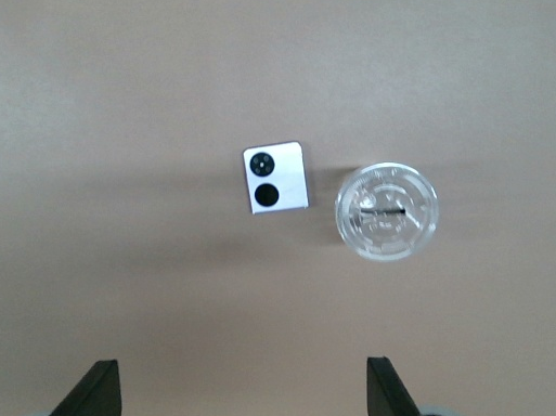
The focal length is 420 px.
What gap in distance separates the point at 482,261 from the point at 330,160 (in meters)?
0.24

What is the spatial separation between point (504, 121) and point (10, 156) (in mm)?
648

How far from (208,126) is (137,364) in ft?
1.22

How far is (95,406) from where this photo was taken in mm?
127

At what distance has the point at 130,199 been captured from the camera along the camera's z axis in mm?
568

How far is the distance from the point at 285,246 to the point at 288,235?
0.02 m

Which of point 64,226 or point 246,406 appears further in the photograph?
point 246,406

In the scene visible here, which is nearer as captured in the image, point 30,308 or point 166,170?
point 166,170

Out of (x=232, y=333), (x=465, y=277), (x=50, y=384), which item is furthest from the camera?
(x=50, y=384)

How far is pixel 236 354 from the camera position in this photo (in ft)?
1.99

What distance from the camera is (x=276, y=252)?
57.1 centimetres

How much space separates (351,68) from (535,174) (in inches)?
10.52

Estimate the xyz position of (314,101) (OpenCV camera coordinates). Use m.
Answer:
(0.046, -0.133, 0.527)

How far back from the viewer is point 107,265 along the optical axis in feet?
1.94

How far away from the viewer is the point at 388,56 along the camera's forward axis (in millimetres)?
510

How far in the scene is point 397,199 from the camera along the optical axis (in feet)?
1.35

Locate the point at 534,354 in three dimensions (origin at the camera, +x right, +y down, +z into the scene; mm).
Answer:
(354, 203, 577)

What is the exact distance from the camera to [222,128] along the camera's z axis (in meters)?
0.54

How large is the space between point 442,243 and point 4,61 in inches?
24.49

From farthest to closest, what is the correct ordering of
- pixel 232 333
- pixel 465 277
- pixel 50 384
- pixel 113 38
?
pixel 50 384 > pixel 232 333 > pixel 465 277 > pixel 113 38

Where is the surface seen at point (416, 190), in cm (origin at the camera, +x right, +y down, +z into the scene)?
(13.6, -1.8, 41.5)

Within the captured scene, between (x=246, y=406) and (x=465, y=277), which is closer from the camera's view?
(x=465, y=277)

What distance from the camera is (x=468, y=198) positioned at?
0.54m
